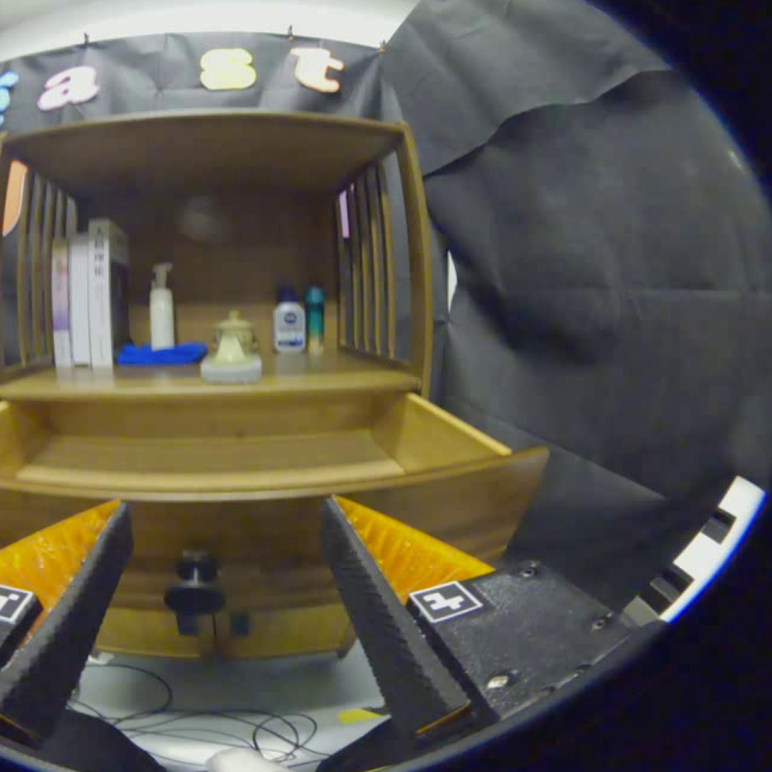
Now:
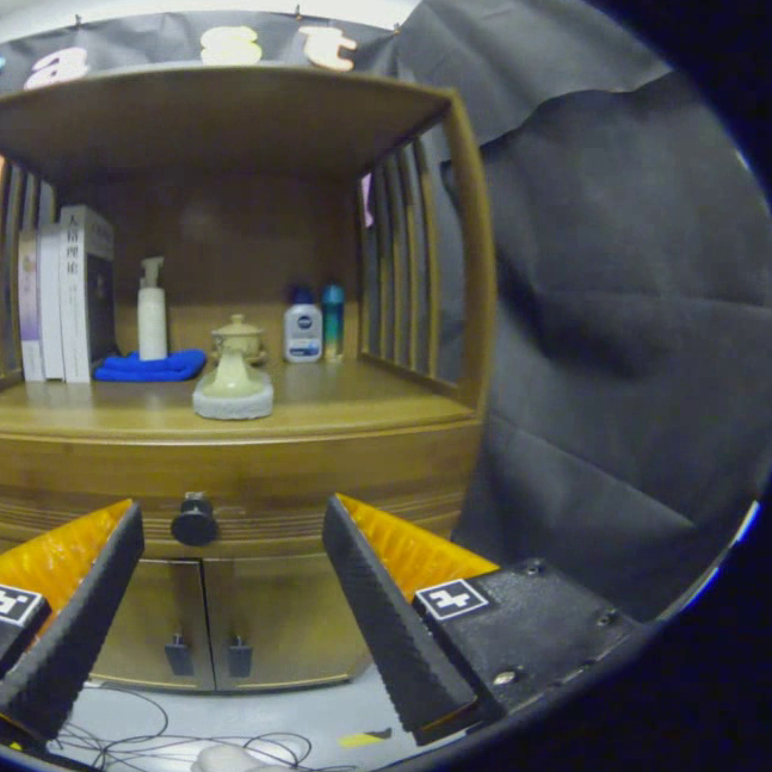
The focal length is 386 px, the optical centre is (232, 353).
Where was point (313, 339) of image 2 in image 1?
[297, 332]
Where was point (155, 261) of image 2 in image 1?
[164, 267]
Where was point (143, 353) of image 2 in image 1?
[154, 344]
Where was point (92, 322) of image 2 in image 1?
[114, 317]
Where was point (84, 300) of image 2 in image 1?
[108, 297]
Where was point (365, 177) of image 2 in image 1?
[341, 194]
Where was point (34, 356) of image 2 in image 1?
[63, 344]
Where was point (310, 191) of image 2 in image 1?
[295, 207]
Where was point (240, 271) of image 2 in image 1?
[235, 275]
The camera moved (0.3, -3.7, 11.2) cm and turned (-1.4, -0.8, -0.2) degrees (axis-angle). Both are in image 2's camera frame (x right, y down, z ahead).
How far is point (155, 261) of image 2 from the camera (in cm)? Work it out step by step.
Same point in image 1: (164, 267)
Lens distortion: too large to triangulate
Depth by eye ≈ 57.5 cm
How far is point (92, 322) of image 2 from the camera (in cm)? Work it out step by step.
Same point in image 1: (114, 317)
Lens distortion: small
Without the rotation = (114, 317) rotated by (1.4, 0.8, 0.2) degrees = (120, 307)
Shift in x = 120 − 92 = 28 px
Pixels from centre = 120 − 232 = -112 px
Depth = (focal length × move right − pixels from centre × move ahead) ÷ shift = (386 × 0.3 − (-112) × 11.2) ÷ 28 = (115.8 − (-1254.4)) ÷ 28 = 1370.2 ÷ 28 = 48.9 cm
